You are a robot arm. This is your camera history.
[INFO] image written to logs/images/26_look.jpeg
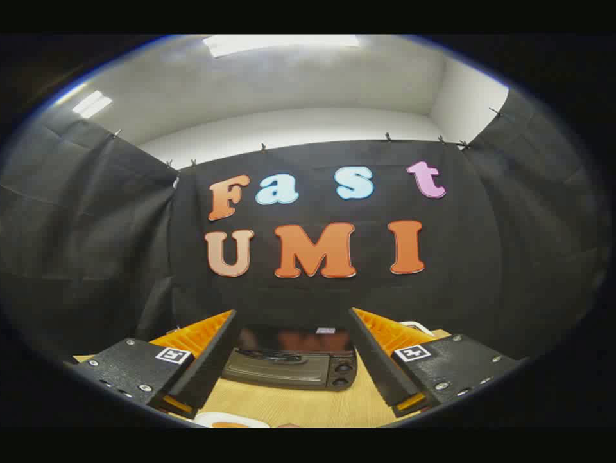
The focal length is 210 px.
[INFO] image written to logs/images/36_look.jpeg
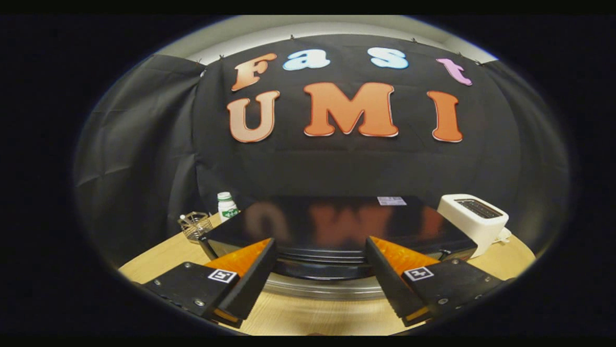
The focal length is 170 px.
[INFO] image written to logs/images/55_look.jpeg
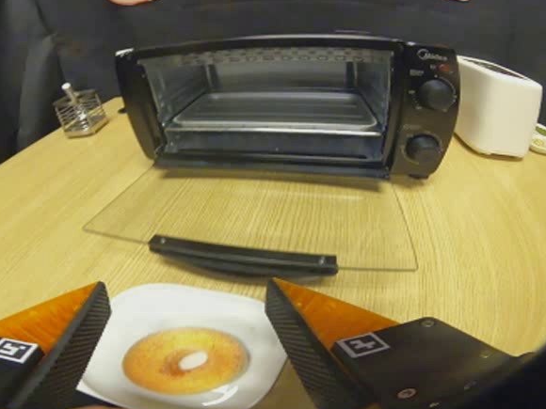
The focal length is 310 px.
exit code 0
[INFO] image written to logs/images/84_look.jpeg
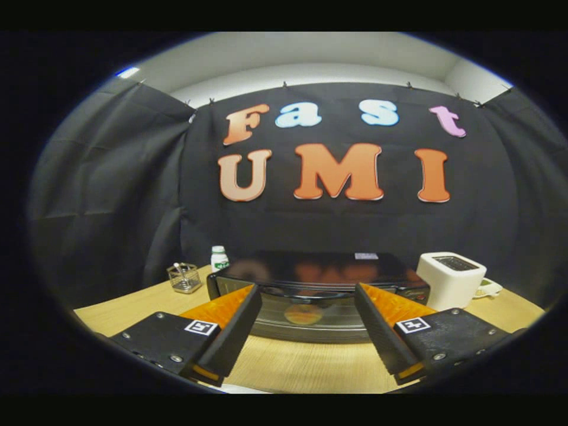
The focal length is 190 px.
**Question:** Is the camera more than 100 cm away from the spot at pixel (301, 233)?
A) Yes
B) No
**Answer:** B

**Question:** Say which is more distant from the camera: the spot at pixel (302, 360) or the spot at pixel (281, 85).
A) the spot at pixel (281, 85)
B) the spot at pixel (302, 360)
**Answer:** A

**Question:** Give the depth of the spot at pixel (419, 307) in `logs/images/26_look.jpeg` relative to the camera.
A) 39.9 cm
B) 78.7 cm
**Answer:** B

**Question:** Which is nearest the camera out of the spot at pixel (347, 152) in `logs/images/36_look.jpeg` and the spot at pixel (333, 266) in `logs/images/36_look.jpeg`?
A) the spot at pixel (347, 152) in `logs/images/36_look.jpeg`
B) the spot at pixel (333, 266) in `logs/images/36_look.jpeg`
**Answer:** B

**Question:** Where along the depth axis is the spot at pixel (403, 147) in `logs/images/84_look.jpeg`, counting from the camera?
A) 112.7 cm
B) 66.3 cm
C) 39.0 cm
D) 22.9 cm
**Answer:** B

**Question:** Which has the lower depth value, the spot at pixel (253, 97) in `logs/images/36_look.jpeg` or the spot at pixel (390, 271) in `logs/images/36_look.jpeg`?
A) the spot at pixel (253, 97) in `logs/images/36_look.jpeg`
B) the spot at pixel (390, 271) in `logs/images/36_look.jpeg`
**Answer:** B

